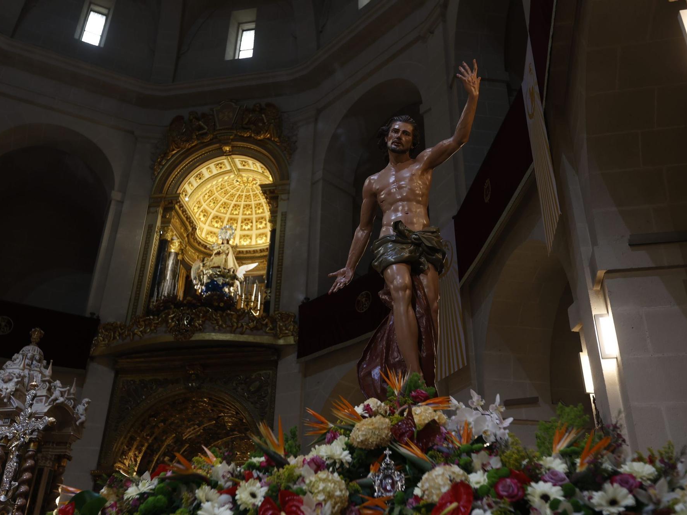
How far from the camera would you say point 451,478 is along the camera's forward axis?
1.79 meters

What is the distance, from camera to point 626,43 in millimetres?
4594

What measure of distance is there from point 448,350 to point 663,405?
11.9ft

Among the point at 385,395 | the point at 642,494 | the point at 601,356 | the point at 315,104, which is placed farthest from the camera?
the point at 315,104

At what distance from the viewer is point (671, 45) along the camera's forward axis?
4544 millimetres

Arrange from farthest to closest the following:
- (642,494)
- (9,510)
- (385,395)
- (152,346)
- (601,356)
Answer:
(152,346) > (9,510) > (601,356) > (385,395) > (642,494)

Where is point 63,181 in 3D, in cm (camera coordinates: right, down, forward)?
(-671, -182, 1507)

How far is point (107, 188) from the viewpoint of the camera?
1368cm

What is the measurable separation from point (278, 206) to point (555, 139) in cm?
777

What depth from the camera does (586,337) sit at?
4.86m

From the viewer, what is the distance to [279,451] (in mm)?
2216

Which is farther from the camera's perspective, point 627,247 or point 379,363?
point 627,247

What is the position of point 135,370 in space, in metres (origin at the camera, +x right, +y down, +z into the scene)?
(-3.69, 2.00, 11.18)

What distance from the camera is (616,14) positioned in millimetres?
4490

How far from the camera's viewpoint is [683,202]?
4722 millimetres

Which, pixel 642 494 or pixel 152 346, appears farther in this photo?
pixel 152 346

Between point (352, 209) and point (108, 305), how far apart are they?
508 centimetres

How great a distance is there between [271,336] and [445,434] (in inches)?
349

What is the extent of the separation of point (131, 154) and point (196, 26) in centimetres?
391

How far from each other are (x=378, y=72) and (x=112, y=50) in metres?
6.43

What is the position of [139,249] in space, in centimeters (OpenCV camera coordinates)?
(-402, -16, 1243)

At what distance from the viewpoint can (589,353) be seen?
4818mm

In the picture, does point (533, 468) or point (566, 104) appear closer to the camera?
point (533, 468)
